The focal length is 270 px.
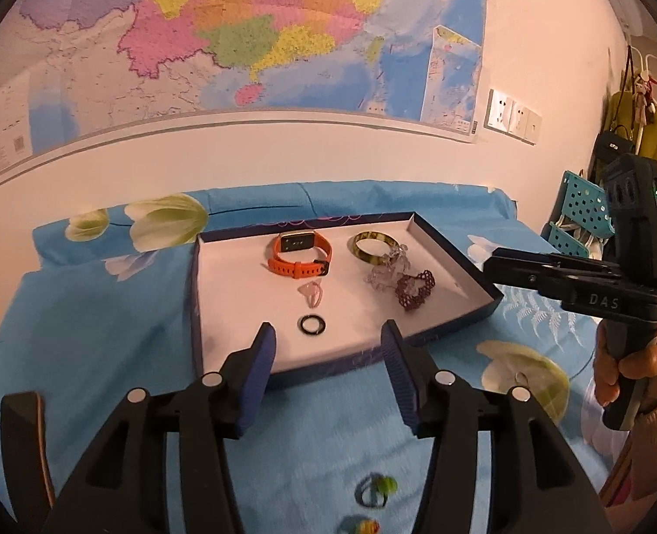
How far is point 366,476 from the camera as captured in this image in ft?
0.44

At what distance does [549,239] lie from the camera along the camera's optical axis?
2.568ft

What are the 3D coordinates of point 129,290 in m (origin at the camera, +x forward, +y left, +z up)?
(0.230, 0.215, -0.028)

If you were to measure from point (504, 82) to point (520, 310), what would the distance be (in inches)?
18.73

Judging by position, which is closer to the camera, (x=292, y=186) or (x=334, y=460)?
(x=334, y=460)

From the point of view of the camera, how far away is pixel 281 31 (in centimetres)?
23.9

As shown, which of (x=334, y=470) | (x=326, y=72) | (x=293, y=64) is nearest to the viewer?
(x=334, y=470)

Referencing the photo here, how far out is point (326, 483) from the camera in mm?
130

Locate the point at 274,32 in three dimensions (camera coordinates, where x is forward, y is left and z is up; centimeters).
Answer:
(23.6, 6.9, 29.6)

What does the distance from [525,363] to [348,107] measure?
0.40 m

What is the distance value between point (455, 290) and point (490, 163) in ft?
1.31

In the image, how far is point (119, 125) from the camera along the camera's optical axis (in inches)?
9.22

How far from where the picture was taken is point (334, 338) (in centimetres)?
22.7

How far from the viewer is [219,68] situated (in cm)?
24.6

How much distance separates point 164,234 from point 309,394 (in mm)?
292

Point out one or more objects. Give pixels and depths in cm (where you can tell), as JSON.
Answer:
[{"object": "black ring", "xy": [311, 325]}, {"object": "dark-rimmed white tray", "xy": [238, 309], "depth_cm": 23.7}, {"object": "orange watch", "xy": [299, 257]}, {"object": "clear bead bracelet", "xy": [387, 270]}, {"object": "maroon beaded bracelet", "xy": [415, 290]}, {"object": "green-yellow bangle", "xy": [374, 248]}]

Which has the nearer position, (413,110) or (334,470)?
(334,470)

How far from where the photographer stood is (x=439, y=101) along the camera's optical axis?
37.2 centimetres
